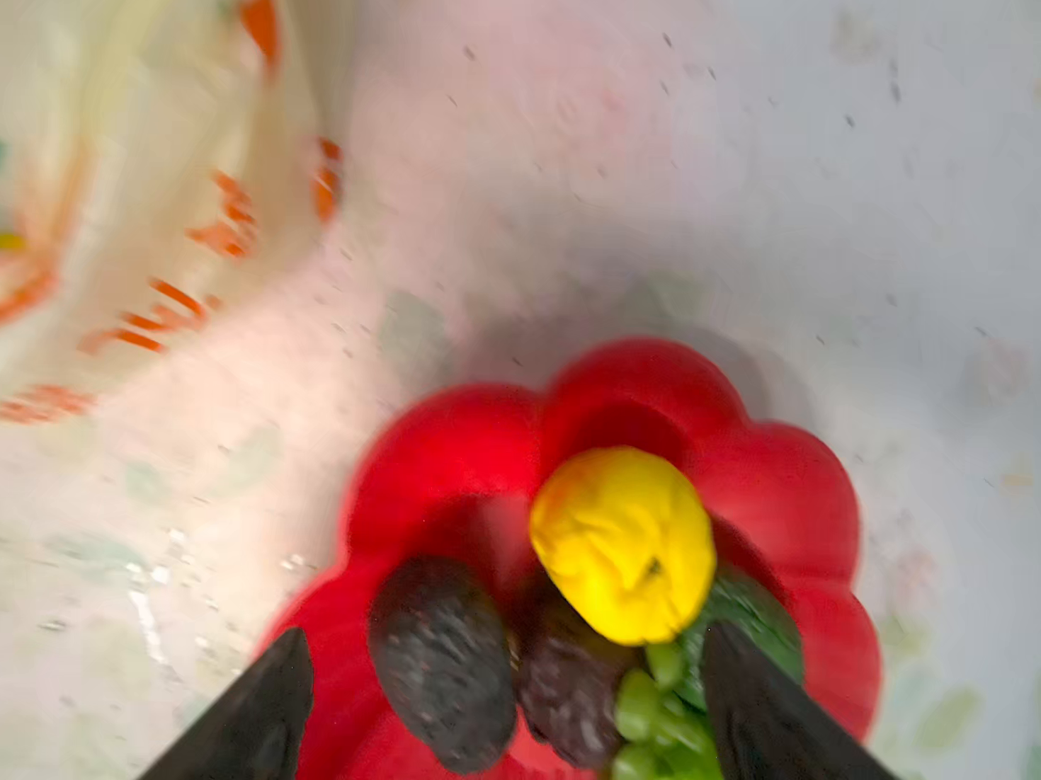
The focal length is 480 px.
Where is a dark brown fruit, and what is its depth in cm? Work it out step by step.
Pixel: (435, 625)
Edge pixels: (381, 685), (507, 645)
Size in pixels = sqrt((507 - 381)^2 + (685 - 645)^2) = 132 px
Physical size ≈ 4.6 cm
Depth = focal length * physical size / size in pixels = 480 * 4.6 / 132 = 16.7 cm
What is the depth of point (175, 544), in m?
0.197
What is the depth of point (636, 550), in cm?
16.7
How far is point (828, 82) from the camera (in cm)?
24.7
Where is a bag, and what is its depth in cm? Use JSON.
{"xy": [128, 67], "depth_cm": 10.8}
